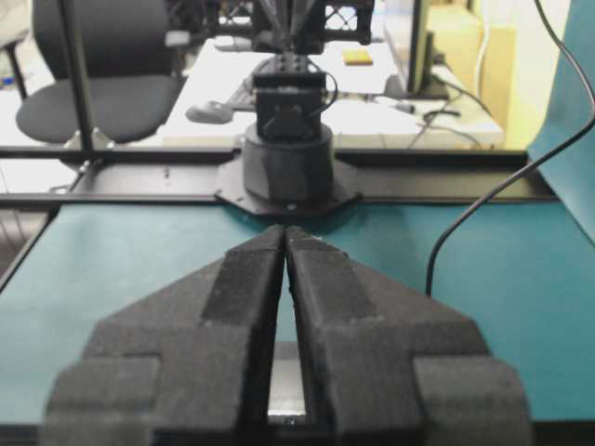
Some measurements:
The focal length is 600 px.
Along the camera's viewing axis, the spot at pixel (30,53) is 294.6 centimetres out.
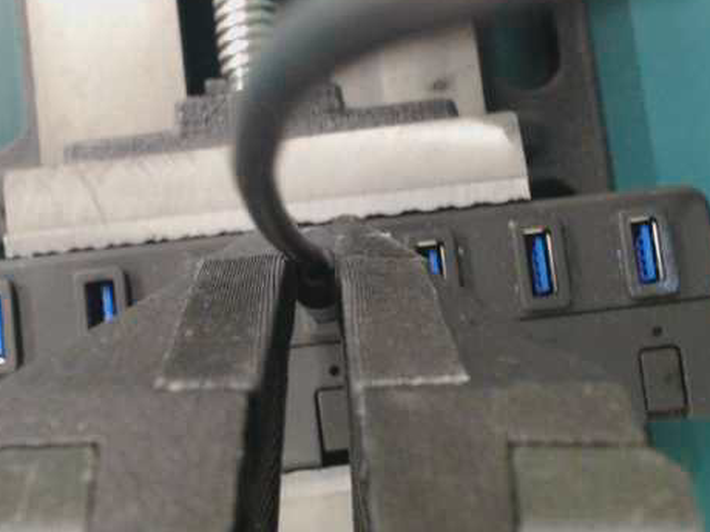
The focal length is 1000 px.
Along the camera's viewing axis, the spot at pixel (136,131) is 21.5 centimetres out.
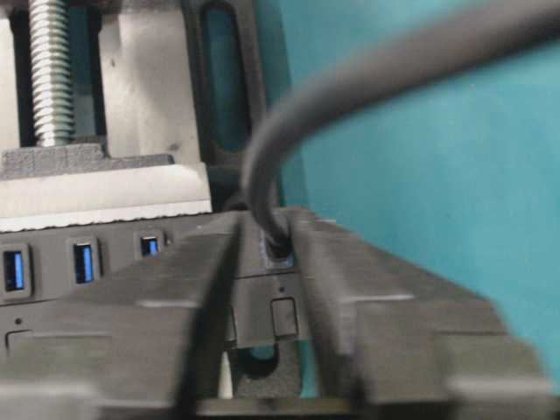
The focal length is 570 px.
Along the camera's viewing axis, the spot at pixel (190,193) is 18.9 centimetres out.
